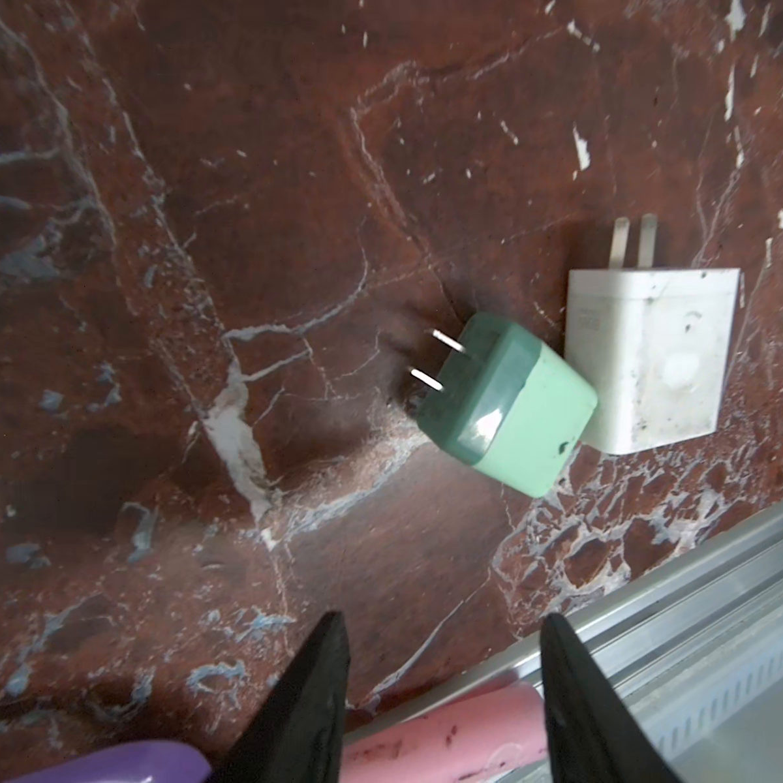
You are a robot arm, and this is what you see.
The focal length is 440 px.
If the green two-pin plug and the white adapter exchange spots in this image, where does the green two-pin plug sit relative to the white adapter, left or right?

right

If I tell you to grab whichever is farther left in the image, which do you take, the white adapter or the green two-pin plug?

the green two-pin plug

